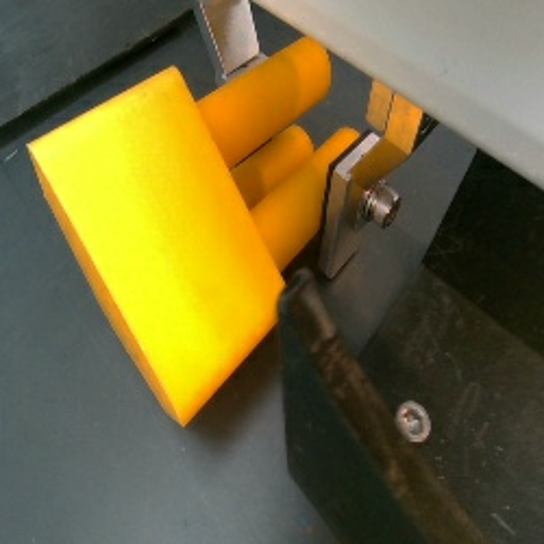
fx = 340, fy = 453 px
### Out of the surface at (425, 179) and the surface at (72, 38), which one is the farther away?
The surface at (72, 38)

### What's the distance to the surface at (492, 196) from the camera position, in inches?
About 4.6 inches

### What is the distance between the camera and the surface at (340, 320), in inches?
About 5.1 inches

